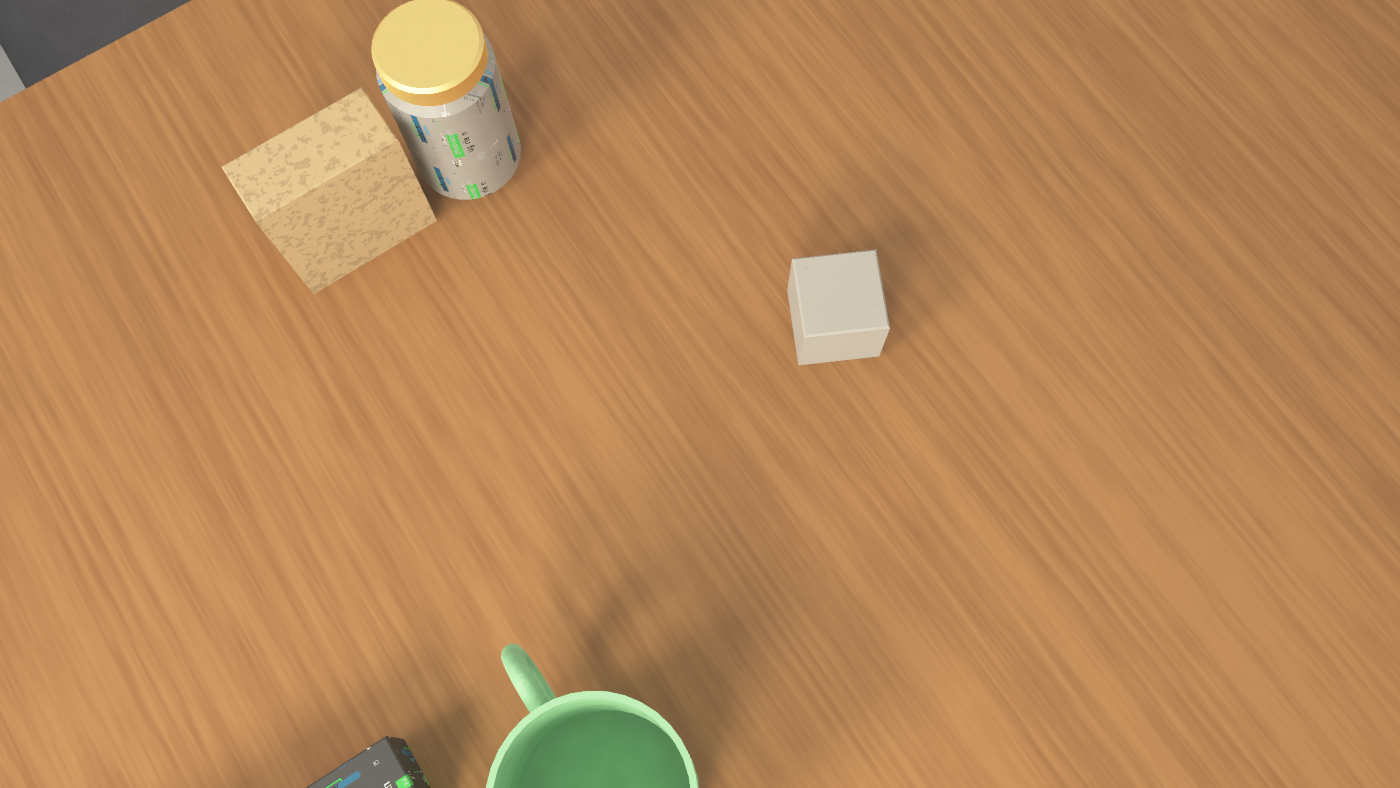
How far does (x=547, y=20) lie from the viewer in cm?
73.2

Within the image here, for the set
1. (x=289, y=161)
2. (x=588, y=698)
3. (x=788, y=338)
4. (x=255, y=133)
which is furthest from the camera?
(x=255, y=133)

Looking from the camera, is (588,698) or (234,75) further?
(234,75)

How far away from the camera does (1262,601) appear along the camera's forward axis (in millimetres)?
620

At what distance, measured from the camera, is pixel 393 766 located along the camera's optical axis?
0.564m

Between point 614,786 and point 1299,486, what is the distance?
1.270 feet

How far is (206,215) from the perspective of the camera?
0.693 meters

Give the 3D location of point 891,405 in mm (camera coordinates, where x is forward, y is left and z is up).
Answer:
(654, -103, -6)

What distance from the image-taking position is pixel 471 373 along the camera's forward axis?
66.2cm

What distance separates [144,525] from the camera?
63.8 centimetres

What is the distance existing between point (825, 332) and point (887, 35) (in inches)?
8.54

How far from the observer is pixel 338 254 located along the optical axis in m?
0.658

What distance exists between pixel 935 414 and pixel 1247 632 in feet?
0.624

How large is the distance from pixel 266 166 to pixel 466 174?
0.107 m

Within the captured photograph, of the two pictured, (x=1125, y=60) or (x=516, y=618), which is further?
(x=1125, y=60)

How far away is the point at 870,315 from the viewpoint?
623 millimetres

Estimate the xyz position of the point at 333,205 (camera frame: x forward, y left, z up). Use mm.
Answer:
(618, 186, 96)
